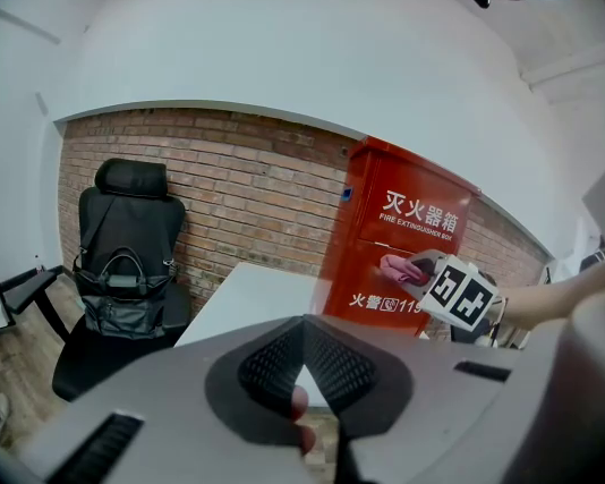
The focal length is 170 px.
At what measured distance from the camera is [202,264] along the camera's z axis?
838 mm

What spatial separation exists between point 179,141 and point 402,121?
1.06 m

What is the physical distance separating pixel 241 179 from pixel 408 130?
77.9 centimetres

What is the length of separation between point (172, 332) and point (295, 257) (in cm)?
59.4

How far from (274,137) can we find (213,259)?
675 mm

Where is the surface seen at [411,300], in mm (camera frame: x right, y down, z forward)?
(292, 162, 407)

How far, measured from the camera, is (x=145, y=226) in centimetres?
61.0

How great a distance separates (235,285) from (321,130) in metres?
0.77

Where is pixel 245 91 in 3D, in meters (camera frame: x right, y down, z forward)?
(-0.228, -0.597, 0.517)

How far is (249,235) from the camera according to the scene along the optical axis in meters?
0.81

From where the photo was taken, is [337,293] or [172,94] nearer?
[337,293]

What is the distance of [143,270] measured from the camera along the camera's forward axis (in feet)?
1.92

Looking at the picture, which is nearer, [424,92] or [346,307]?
[346,307]

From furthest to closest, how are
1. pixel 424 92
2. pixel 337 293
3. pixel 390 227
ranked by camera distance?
pixel 424 92, pixel 337 293, pixel 390 227

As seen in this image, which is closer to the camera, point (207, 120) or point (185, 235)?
point (207, 120)

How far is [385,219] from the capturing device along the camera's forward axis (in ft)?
1.17

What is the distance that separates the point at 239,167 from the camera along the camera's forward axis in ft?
2.38

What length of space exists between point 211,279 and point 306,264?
0.52 meters

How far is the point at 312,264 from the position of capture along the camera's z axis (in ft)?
2.82

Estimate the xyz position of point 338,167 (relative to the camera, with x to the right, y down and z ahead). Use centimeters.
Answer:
(16.7, -34.8, 74.4)

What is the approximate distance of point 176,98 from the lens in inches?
19.56

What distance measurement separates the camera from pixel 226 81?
497 mm

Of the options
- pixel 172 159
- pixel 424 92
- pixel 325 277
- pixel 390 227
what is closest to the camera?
pixel 390 227
